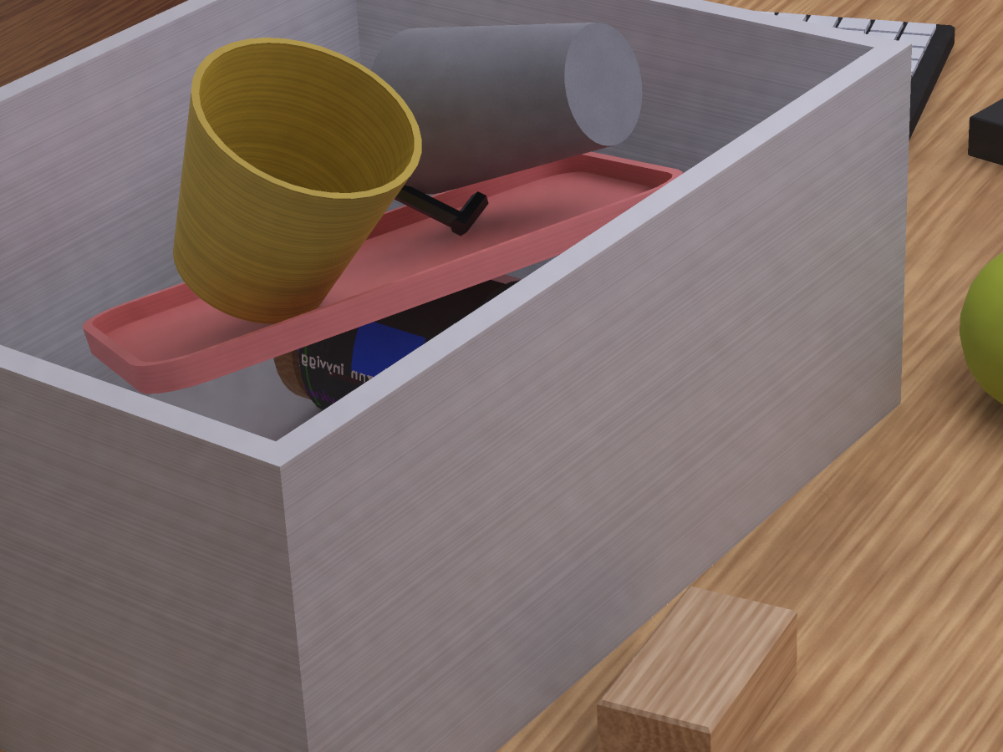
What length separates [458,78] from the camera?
41.17 inches

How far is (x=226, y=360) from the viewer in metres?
0.974

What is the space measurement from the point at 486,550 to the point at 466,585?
1.4 cm

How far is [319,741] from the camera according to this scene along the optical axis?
2.820 ft

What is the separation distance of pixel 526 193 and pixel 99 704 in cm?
32.6

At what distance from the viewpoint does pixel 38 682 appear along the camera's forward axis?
93.4 cm

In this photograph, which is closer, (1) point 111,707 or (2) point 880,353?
(1) point 111,707

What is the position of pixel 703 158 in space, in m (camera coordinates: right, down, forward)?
(0.089, -0.096, 1.157)

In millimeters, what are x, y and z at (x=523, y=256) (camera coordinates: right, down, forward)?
(8, -46, 1006)

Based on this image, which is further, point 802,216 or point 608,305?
point 802,216

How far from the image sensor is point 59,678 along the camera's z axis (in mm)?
925

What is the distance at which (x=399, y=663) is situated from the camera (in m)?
0.887

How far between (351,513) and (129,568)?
0.085 meters

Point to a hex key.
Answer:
[443,210]

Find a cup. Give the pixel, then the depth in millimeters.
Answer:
(511, 96), 1031 millimeters

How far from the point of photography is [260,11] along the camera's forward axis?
118.9cm

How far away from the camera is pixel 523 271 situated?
1.252 m

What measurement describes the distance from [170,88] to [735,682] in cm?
39.5

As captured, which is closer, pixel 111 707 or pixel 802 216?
pixel 111 707
